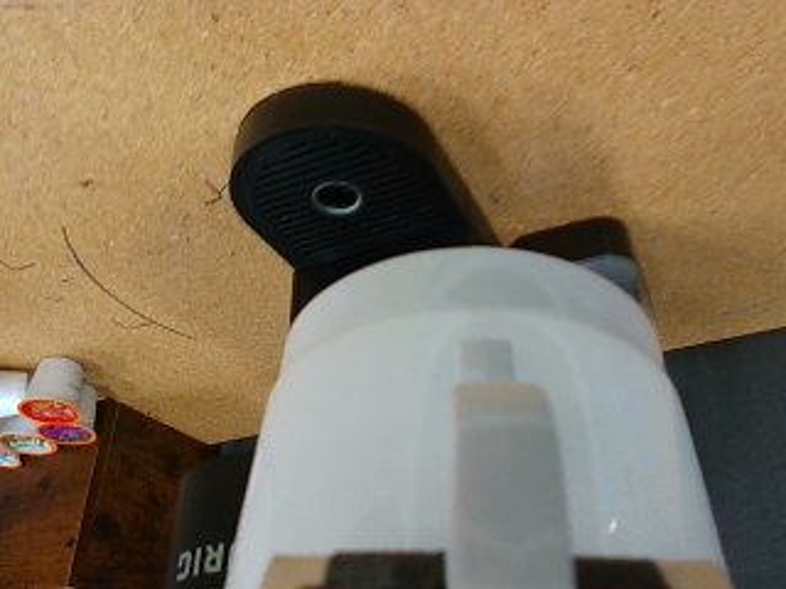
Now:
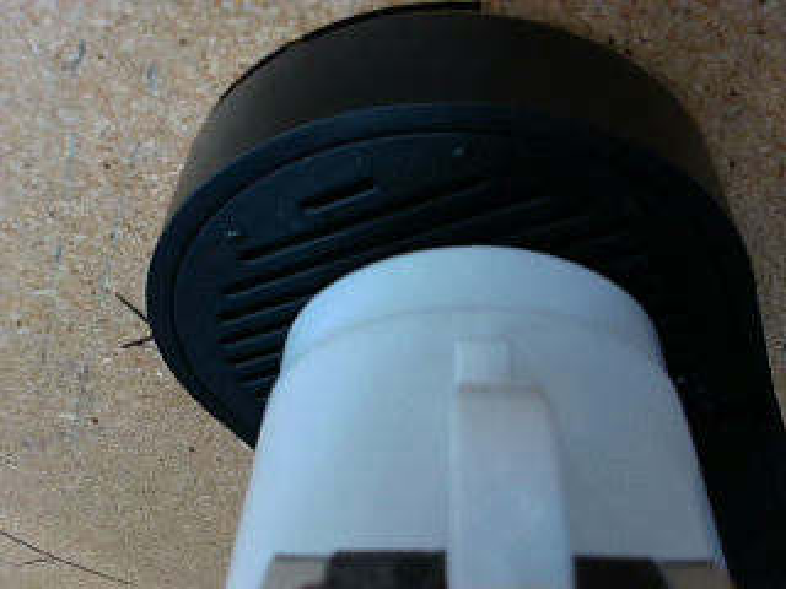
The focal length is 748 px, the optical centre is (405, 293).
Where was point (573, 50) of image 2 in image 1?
[372, 97]
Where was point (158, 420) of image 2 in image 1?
[217, 239]
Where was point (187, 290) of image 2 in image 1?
[244, 179]
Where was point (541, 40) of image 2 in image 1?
[361, 94]
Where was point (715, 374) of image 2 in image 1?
[439, 206]
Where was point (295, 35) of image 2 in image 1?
[276, 91]
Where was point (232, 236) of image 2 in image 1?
[261, 159]
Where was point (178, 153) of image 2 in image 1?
[234, 125]
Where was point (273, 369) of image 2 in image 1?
[275, 208]
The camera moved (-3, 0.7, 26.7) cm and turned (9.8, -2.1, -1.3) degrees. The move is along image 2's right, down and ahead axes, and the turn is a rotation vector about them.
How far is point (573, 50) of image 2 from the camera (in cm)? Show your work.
Same point in image 1: (372, 97)
Lens distortion: small
Without the rotation = (372, 97) rotated by (-9.8, 2.1, 1.3) degrees = (403, 229)
Shift in y = 229 - 50 = 179 px
Pixels from centre = 229 - 293 = -64 px
Depth = (focal length × move down - pixels from centre × move ahead) / shift = (748 × 0.7 - (-64) × 26.7) / 179 = (523.6 - (-1708.8)) / 179 = 2232.4 / 179 = 12.5 cm
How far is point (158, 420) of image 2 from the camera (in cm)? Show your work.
Same point in image 1: (217, 239)
Lens distortion: small
Without the rotation = (217, 239) rotated by (-9.8, 2.1, 1.3) degrees = (245, 363)
Shift in x = 245 - 158 = 87 px
Pixels from centre = 245 - 405 = -160 px
Depth = (focal length × move right - pixels from centre × move ahead) / shift = (748 × (-3) - (-160) × 26.7) / 87 = (-2244 - (-4272)) / 87 = 2028 / 87 = 23.3 cm
